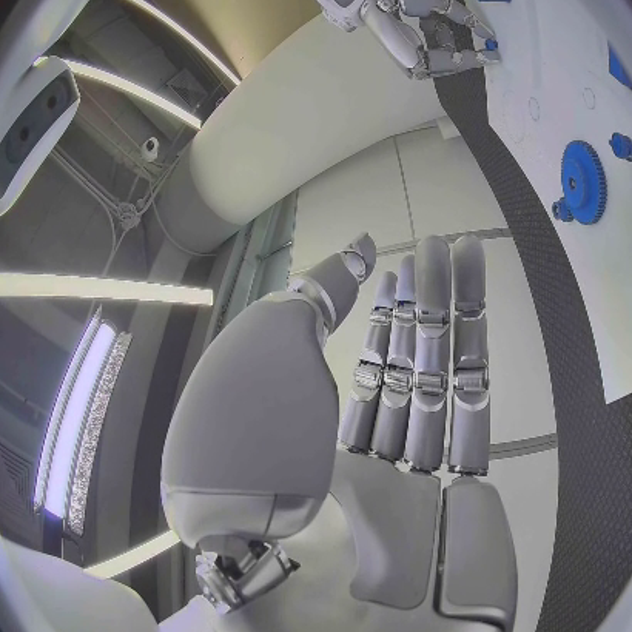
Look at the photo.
The spot at pixel 188,161 has a depth from the camera of 1.36 m.
The spot at pixel 182,321 has a depth from the camera of 1.79 m.
The spot at pixel 276,190 has a depth from the camera of 1.49 m.
